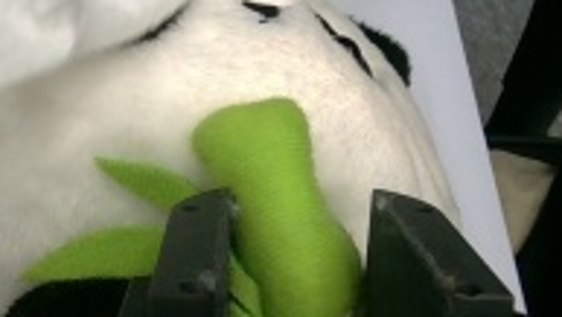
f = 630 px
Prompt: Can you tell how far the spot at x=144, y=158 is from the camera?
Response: It's 3.8 inches away.

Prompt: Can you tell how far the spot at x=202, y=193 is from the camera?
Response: It's 3.7 inches away.

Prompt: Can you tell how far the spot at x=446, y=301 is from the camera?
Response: It's 2.9 inches away.

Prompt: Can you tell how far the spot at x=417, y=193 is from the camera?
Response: It's 4.7 inches away.

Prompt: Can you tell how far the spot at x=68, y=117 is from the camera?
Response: It's 3.9 inches away.

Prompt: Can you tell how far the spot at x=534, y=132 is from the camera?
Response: It's 21.3 inches away.

